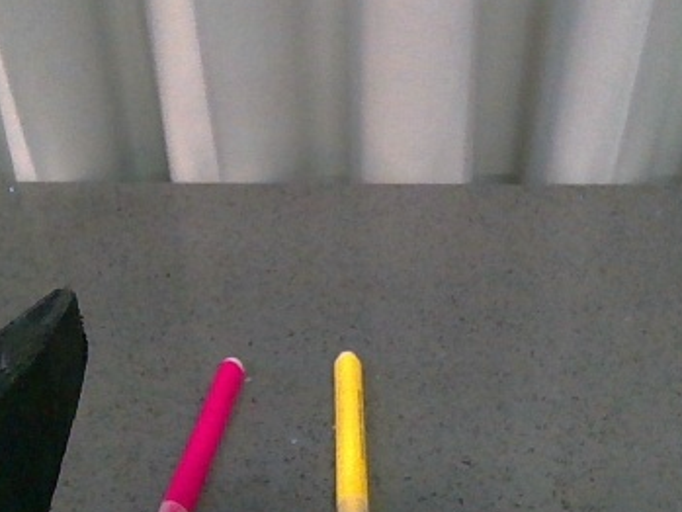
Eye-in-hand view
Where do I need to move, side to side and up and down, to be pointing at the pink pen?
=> Left by 7.9 centimeters, down by 27.3 centimeters.
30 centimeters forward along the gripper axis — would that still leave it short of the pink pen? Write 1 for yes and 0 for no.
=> 0
